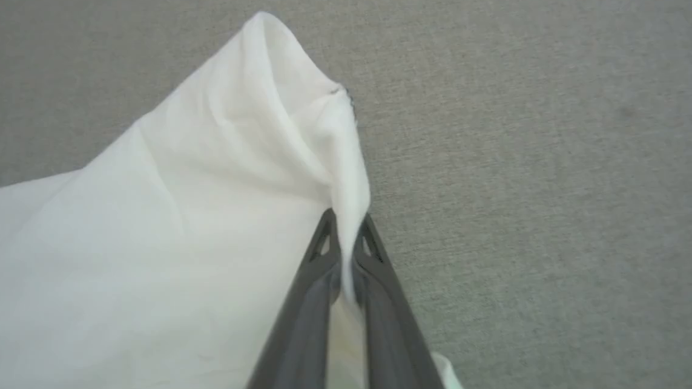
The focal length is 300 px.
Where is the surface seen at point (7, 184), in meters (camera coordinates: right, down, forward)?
(-0.196, -0.006, 0.156)

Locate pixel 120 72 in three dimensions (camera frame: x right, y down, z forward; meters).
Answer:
(-0.137, -0.074, 0.171)

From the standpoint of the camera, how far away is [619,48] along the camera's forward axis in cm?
16.2

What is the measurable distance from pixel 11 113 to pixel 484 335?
29.6cm

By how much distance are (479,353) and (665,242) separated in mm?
96

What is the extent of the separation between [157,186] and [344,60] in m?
0.116

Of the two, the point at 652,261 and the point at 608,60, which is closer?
the point at 652,261

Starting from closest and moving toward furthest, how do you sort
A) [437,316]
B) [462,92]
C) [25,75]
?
[437,316] → [462,92] → [25,75]

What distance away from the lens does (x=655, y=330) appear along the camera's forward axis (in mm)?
119

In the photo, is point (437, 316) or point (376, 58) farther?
point (376, 58)

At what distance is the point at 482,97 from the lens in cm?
15.3

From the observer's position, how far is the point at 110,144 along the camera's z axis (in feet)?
0.510

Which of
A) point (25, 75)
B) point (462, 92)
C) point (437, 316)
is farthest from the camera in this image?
point (25, 75)

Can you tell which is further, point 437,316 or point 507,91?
point 507,91

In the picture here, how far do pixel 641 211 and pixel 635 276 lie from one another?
2.9 centimetres

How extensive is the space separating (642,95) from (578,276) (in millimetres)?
106

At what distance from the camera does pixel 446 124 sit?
0.147 meters

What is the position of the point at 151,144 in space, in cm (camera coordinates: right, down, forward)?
(-9.8, -2.5, 14.4)

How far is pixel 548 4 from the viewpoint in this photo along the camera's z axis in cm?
17.2

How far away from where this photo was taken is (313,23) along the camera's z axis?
0.557 ft

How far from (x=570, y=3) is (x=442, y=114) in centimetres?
11.4

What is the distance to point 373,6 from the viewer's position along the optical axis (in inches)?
6.73

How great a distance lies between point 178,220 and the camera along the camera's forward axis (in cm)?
12.4
